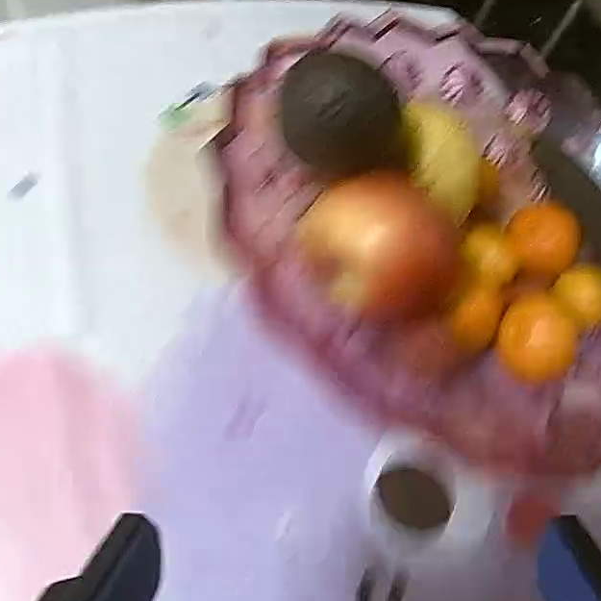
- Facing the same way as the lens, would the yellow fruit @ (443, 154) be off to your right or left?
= right
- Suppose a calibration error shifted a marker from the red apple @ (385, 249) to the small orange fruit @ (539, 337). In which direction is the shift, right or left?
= right
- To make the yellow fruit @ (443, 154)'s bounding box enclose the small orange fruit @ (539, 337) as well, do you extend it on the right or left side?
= right
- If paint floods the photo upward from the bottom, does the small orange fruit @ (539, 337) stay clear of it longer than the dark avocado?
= no
